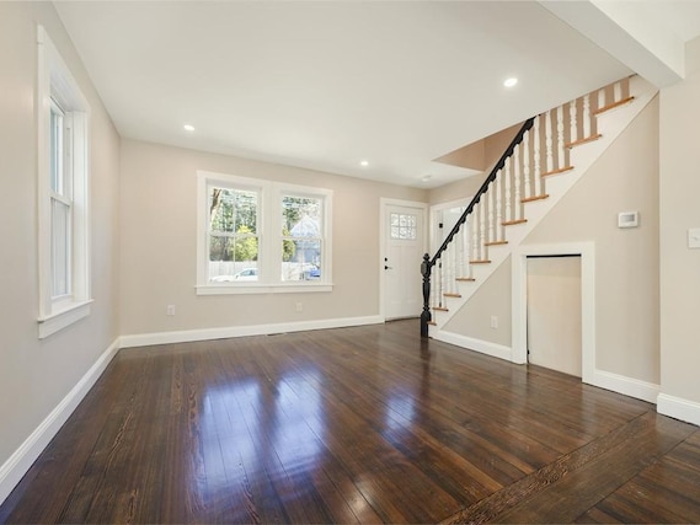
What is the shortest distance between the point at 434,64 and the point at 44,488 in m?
3.25

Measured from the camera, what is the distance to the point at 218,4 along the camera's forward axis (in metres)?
1.79

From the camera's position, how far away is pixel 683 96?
1.91 m

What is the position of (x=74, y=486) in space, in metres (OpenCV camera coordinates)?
(-1.21, 0.98, 1.40)

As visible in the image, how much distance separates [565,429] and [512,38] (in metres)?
2.48

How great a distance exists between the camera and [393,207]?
5.51m

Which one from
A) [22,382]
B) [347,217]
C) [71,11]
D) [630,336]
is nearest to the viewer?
[22,382]

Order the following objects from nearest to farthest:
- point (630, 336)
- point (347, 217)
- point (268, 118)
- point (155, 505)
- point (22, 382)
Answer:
1. point (155, 505)
2. point (22, 382)
3. point (630, 336)
4. point (268, 118)
5. point (347, 217)

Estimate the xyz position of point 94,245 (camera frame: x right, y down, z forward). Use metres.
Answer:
(-2.11, -0.14, 2.63)

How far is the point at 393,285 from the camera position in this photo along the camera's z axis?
218 inches

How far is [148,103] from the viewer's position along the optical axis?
2905mm

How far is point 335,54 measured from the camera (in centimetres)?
216

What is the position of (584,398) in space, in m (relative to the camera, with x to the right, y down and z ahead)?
(1.75, 1.01, 2.21)

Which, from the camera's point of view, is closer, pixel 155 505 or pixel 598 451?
pixel 155 505

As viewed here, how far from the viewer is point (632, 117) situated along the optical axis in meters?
2.26

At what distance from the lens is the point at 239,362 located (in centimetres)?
316

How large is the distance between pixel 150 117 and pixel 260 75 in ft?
4.91

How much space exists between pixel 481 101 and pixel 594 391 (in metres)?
2.61

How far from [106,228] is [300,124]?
2134 millimetres

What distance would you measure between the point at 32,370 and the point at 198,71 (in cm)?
220

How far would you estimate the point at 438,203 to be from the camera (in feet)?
18.4

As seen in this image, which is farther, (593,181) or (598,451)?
(593,181)

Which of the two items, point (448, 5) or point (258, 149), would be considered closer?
point (448, 5)
